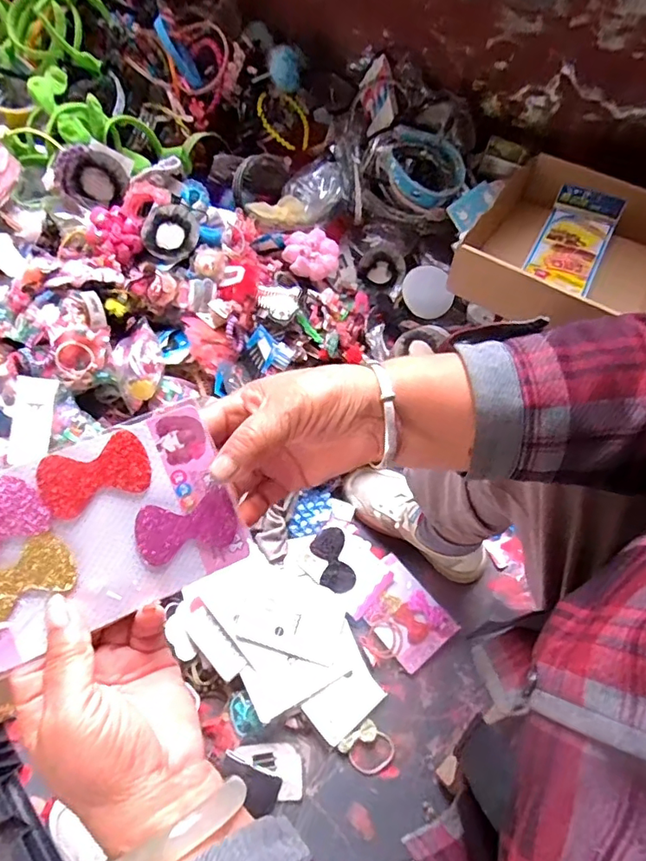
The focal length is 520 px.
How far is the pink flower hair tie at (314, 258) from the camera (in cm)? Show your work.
Endpoints: (281, 254), (340, 254)
Real span ≈ 10.3 cm
Span in the image = 340 − 281 = 59 px
Distance = focal length × real span / span in the image = 520 × 10.3 / 59 = 90.8 cm
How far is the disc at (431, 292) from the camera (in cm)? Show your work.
Endpoints: (427, 264), (427, 320)
Real span ≈ 9.8 cm
Span in the image = 320 − 264 = 56 px
Distance = focal length × real span / span in the image = 520 × 9.8 / 56 = 91.0 cm
